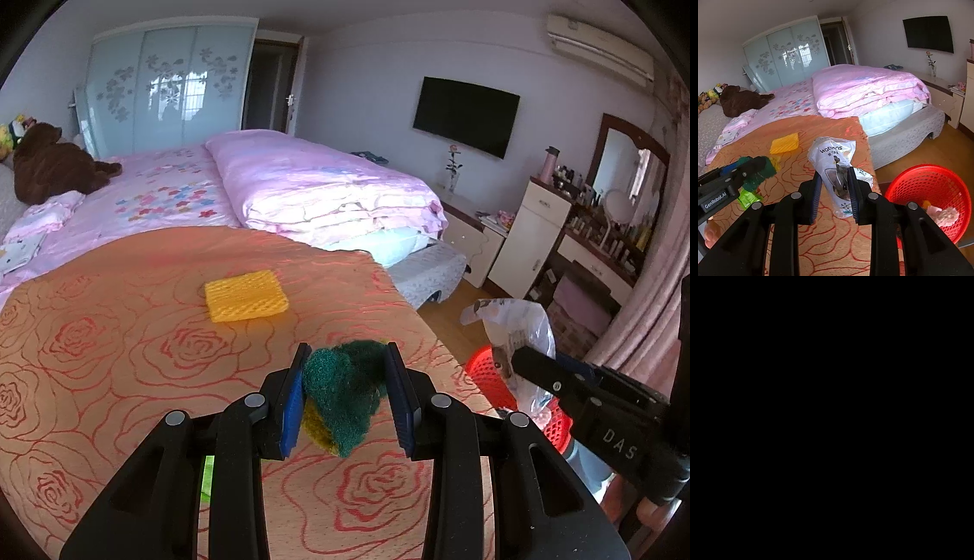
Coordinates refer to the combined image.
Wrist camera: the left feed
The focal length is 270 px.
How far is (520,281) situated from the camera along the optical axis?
1339 mm

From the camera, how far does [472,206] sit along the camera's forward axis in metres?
1.71

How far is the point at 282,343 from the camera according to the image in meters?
0.24

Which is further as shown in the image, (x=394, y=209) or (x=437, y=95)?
(x=437, y=95)

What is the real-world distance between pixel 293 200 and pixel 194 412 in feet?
2.03

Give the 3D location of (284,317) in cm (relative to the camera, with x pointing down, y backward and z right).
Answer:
(3.1, -26.5, -6.1)

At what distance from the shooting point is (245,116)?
9.424 feet

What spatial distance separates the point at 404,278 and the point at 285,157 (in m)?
0.67

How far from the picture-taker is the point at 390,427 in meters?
0.19

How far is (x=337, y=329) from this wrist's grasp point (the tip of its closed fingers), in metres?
0.14

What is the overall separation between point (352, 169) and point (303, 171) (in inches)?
9.24

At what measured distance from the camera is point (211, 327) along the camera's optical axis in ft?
0.76

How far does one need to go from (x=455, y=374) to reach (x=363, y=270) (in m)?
0.19

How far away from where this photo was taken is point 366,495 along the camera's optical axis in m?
0.14

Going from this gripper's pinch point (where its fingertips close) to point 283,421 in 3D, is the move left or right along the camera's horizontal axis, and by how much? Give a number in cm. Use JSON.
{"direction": "left", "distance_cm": 1.7}

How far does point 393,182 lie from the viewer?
0.91 m

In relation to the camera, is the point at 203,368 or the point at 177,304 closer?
the point at 203,368

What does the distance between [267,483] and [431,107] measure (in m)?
2.47

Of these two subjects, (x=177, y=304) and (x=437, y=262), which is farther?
(x=437, y=262)

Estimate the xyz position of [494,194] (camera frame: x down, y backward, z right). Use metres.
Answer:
(-0.684, -1.659, 1.104)

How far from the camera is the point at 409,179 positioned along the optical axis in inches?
40.11

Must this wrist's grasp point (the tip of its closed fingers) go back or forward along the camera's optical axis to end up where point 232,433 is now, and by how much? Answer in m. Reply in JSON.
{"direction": "back", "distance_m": 0.072}

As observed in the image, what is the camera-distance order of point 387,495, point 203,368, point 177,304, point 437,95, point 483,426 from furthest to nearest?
point 437,95 → point 177,304 → point 203,368 → point 387,495 → point 483,426

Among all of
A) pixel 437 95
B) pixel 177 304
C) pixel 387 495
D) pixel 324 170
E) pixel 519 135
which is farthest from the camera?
pixel 437 95

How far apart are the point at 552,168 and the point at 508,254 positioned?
59.7 centimetres

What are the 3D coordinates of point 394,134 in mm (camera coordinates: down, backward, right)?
(-1487, -2270, 484)

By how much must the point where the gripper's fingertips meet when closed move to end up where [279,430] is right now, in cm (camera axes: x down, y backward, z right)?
(0.5, 6.6, -1.8)
